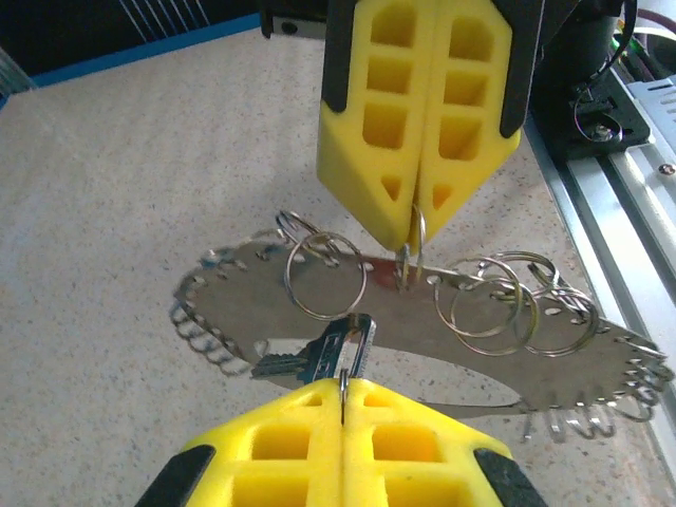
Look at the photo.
Query: Where in the image can you see a blue key?
Result: (317, 354)
